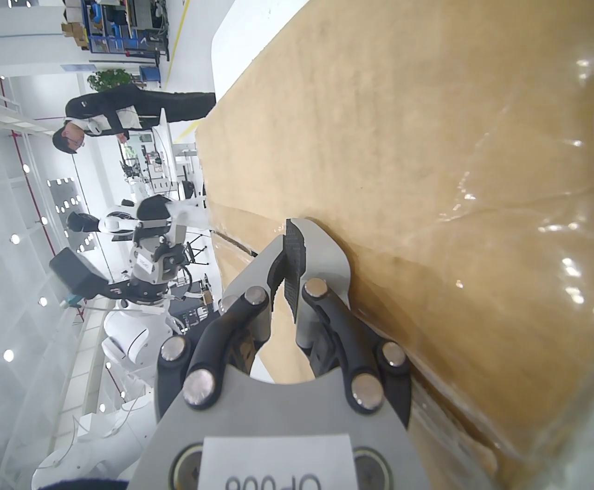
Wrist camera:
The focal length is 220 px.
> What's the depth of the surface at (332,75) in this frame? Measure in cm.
8.4
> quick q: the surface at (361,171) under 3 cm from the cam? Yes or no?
No.
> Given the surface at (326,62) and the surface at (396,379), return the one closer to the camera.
surface at (396,379)
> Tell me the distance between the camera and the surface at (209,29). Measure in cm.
217.6
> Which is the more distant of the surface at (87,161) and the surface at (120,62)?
surface at (87,161)
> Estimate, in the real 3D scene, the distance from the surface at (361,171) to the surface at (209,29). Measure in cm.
311.5
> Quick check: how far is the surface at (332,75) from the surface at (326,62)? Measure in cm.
0.6
